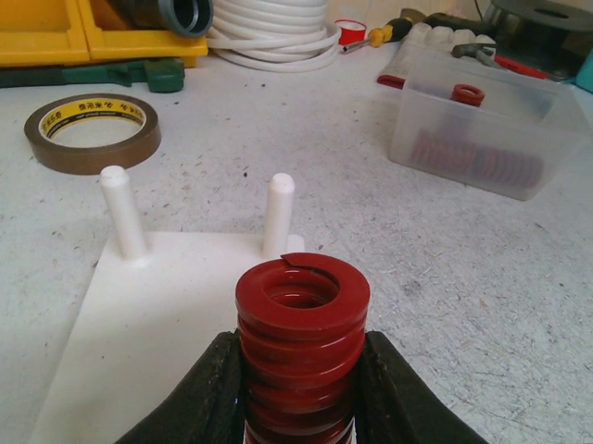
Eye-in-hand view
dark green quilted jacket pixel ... not in view
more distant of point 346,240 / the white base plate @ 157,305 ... point 346,240
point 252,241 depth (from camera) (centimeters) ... 23
